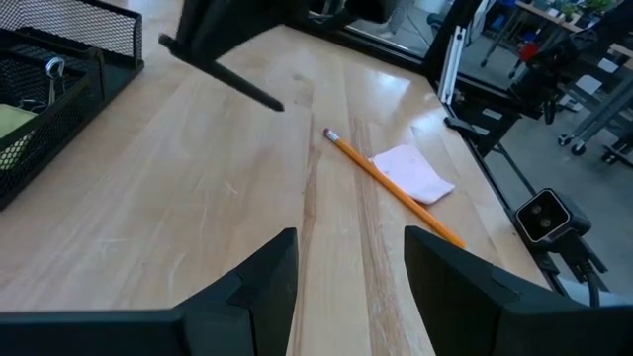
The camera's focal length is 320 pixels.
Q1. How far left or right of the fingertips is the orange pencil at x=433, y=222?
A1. right 9.1cm

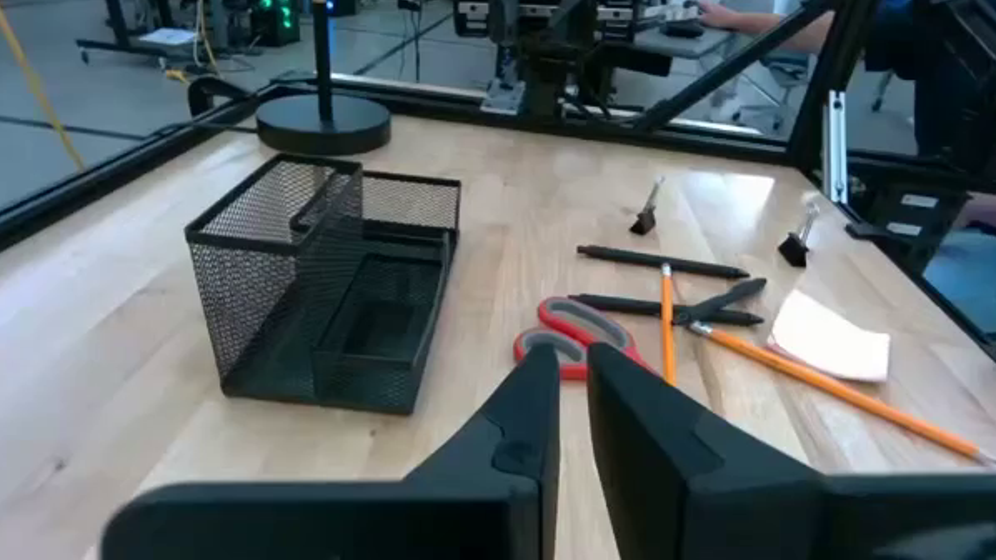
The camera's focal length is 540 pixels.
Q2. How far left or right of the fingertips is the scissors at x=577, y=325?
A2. right 2.9cm

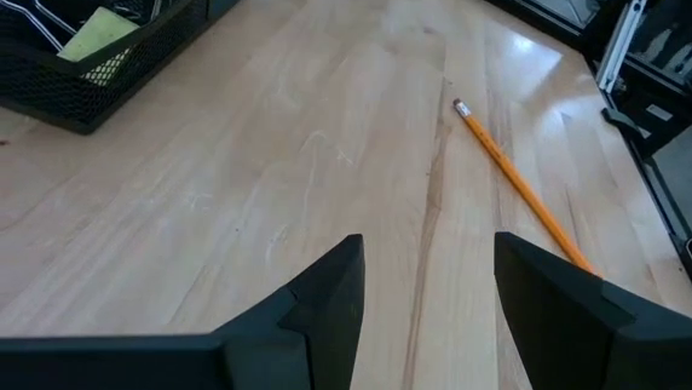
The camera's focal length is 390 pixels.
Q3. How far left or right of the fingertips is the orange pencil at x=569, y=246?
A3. right 10.9cm

